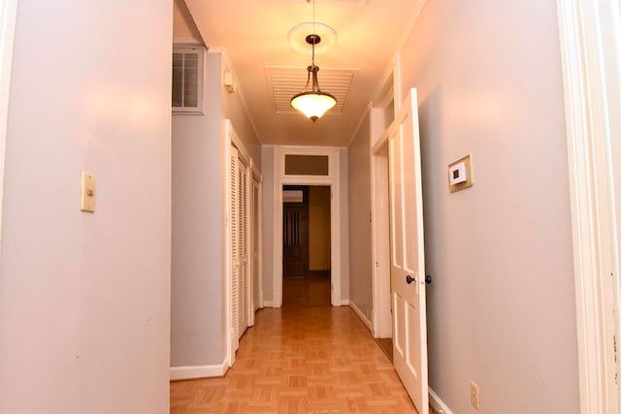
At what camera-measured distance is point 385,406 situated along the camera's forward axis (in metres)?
2.19

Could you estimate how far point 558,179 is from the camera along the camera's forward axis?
3.53 feet

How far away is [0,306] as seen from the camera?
0.72 meters

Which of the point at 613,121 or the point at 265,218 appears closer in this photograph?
the point at 613,121

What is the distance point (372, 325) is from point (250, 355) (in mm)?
1387

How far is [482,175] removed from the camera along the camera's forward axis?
156 centimetres

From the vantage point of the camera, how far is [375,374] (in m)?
2.69

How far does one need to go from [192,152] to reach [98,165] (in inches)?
66.7

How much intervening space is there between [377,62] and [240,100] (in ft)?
4.92

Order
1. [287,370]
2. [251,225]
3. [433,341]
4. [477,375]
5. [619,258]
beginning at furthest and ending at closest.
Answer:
[251,225] > [287,370] > [433,341] > [477,375] > [619,258]

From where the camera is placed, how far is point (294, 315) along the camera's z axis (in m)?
4.84

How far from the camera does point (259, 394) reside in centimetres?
238

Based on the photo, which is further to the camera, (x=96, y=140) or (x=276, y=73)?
(x=276, y=73)

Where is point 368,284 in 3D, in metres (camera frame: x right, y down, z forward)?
(0.70, 0.94, 4.12)

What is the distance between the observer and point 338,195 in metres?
5.66

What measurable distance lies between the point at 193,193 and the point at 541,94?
2.34m

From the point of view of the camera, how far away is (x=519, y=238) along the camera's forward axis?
4.24 ft

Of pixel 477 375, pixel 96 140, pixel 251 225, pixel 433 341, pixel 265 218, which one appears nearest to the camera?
pixel 96 140

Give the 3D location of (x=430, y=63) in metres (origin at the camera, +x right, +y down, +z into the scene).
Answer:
(0.75, -0.90, 2.15)

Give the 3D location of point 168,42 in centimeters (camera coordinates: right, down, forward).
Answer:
(-71, -82, 170)

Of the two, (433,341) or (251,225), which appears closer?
(433,341)

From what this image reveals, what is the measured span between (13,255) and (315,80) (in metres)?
2.18

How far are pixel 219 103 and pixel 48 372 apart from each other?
2294 millimetres
